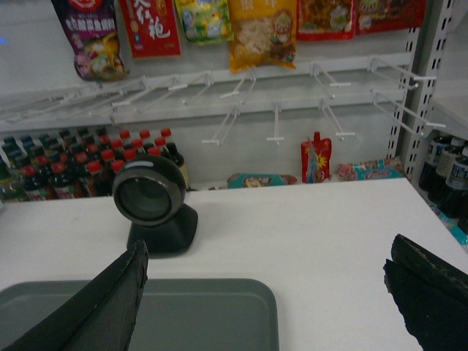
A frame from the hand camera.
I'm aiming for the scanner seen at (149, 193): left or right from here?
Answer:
left
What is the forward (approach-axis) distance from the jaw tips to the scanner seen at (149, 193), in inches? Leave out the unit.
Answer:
9.6
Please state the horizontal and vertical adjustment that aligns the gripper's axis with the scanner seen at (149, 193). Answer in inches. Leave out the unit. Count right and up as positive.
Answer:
(-5.1, -5.4)
